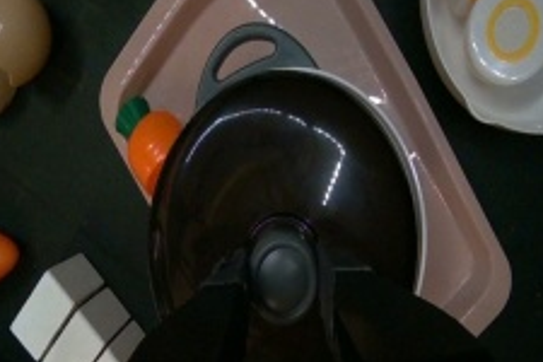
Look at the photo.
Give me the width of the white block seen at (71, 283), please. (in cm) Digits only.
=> 2.4
